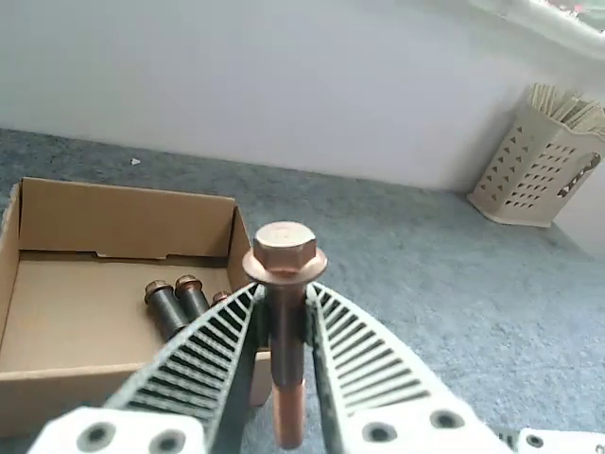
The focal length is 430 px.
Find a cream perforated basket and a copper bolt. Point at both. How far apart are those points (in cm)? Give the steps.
Cream perforated basket: pixel (544, 156), depth: about 59.0 cm
Copper bolt: pixel (282, 331), depth: about 12.2 cm
Offset in the image plane: about 36.2 cm
Depth offset = 59.0 - 12.2 = 46.8 cm
Distance = sqrt(offset in the image plane^2 + depth offset^2) = sqrt(36.2^2 + 46.8^2) = 59.2 cm
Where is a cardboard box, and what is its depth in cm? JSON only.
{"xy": [57, 218], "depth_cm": 30.2}
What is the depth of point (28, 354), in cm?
25.1
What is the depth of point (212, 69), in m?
0.441
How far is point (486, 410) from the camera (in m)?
0.336
